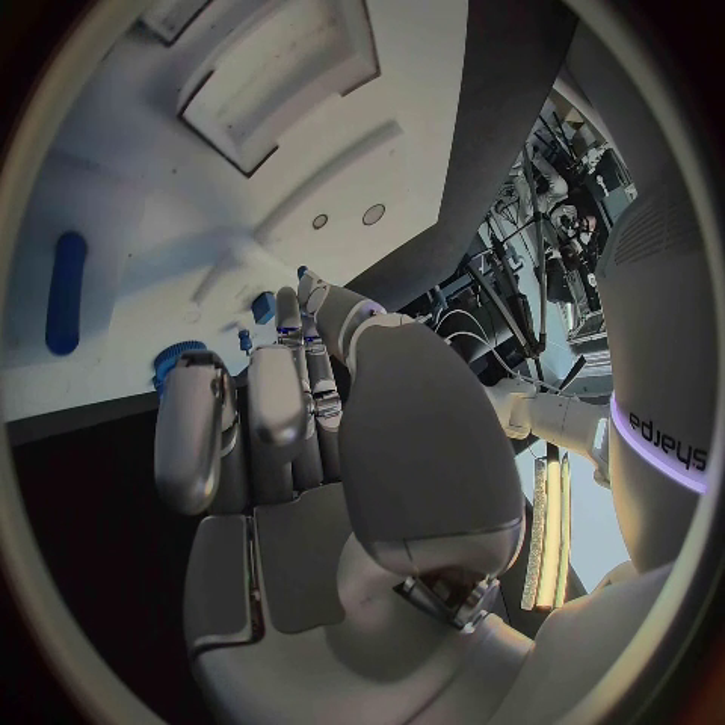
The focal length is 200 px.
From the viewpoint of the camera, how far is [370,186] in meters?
0.13

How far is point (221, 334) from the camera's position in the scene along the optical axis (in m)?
0.20

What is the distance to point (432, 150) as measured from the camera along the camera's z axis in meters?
0.12

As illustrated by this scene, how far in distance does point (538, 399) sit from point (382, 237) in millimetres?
446

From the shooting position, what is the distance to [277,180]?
94 mm

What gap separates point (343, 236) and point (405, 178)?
6.8cm

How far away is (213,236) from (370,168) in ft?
0.36

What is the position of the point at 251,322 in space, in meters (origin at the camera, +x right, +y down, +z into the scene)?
(-0.124, -0.036, 0.218)

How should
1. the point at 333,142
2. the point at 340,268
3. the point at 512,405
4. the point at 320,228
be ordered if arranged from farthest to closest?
the point at 512,405
the point at 340,268
the point at 320,228
the point at 333,142

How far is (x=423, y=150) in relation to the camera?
11.9cm

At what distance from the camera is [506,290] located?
0.66 m

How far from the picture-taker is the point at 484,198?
233mm

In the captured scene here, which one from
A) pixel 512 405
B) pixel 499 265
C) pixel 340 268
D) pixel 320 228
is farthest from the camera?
pixel 499 265

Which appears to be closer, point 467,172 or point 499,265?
point 467,172

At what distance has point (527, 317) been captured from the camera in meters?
0.55

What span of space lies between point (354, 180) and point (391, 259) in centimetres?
18.2

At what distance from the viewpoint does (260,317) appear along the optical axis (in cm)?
17.6

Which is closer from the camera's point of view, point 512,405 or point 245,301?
point 245,301

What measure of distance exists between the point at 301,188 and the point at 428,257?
12.42 inches

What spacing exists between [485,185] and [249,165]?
0.28m

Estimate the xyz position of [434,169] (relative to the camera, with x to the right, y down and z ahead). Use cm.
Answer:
(6.9, -13.7, 14.3)

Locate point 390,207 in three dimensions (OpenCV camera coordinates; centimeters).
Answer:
(3.1, -11.4, 16.6)

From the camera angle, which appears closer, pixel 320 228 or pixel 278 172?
pixel 278 172
